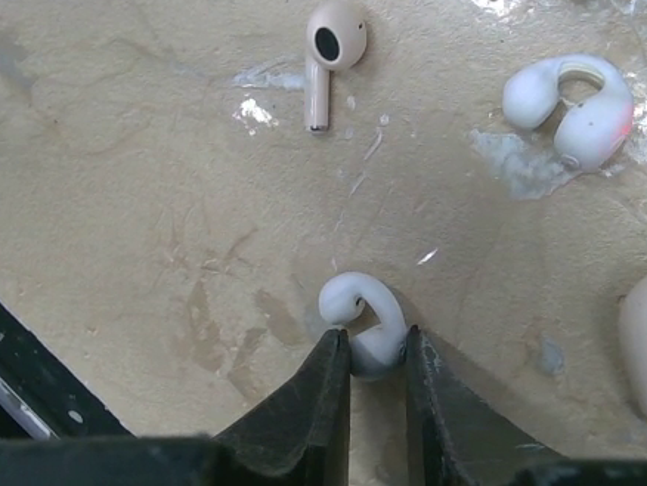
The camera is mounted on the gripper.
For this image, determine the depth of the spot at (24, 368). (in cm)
21.0
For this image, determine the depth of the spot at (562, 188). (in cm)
13.2
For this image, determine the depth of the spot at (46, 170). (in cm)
19.4
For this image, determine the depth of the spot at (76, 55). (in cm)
18.4
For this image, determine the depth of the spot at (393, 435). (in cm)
15.5
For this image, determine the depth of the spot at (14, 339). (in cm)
21.0
